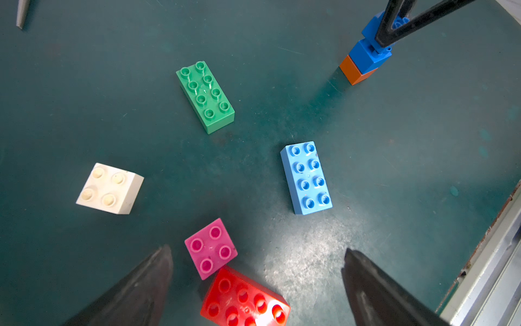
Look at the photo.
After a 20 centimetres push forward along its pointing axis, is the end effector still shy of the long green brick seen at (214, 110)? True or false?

False.

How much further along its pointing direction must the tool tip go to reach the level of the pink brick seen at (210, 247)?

Roughly 36 millimetres.

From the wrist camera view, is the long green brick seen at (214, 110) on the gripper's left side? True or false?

True.

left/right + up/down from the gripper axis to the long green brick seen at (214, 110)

42 millimetres to the left / 48 millimetres up.

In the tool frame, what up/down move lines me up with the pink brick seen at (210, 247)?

34 millimetres down.

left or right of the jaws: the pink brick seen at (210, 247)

Left.

